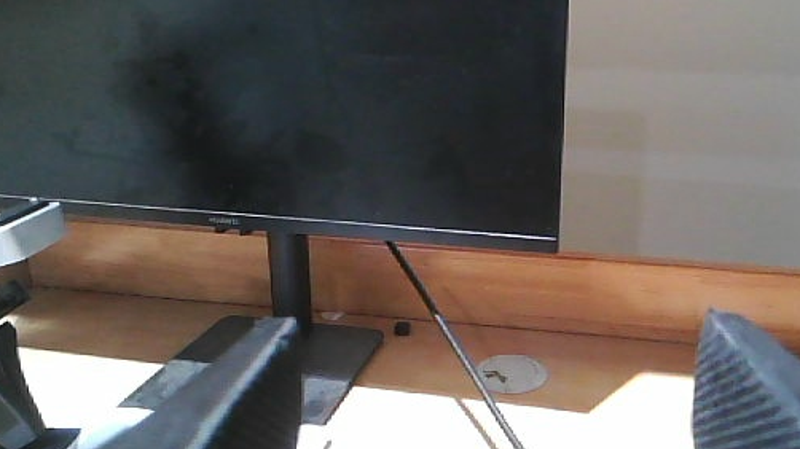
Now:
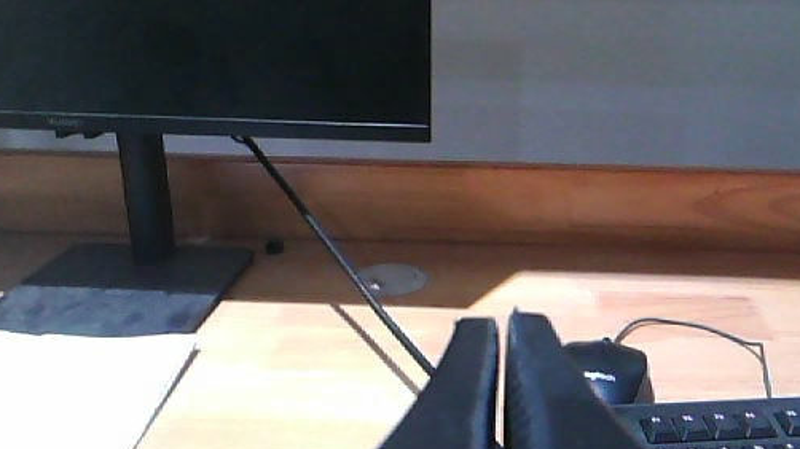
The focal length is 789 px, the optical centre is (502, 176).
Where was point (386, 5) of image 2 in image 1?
[520, 123]
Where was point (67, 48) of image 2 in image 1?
[230, 154]
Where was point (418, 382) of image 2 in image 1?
out of view
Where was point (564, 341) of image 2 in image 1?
out of view
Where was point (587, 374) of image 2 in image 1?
out of view
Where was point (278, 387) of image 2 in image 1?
out of view
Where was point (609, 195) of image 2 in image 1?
[738, 295]
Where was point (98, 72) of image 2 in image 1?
[255, 176]
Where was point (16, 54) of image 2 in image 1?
[186, 158]
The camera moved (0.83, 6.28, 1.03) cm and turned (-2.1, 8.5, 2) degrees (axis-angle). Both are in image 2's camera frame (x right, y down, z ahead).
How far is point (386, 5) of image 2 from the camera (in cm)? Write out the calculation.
Same point in image 1: (520, 123)
Lens distortion: small
Without the rotation = (520, 123) rotated by (2.1, -8.5, -2) degrees = (400, 95)
Disparity in y = 95 - 5 = 90 px
Pixels from centre = 95 - 176 = -81 px
Depth = (focal length × move down - pixels from centre × move ahead) / disparity = (789 × 6.28 - (-81) × 1.03) / 90 = (4954.92 - (-83.43)) / 90 = 5038.35 / 90 = 56.0 cm
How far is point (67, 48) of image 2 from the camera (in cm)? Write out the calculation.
Same point in image 1: (230, 154)
Lens distortion: small
Without the rotation = (230, 154) rotated by (2.1, -8.5, -2) degrees = (89, 135)
Disparity in y = 135 - 48 = 87 px
Pixels from centre = 135 - 176 = -41 px
Depth = (focal length × move down - pixels from centre × move ahead) / disparity = (789 × 6.28 - (-41) × 1.03) / 87 = (4954.92 - (-42.23)) / 87 = 4997.15 / 87 = 57.4 cm
